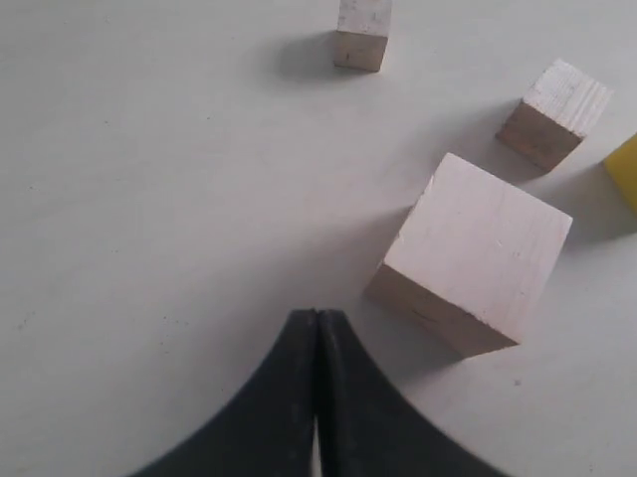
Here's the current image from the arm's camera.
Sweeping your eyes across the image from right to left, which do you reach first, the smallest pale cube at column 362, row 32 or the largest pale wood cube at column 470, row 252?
the largest pale wood cube
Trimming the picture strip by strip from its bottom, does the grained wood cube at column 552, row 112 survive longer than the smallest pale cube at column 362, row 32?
no
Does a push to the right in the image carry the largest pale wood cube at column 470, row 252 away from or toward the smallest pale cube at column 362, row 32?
away from
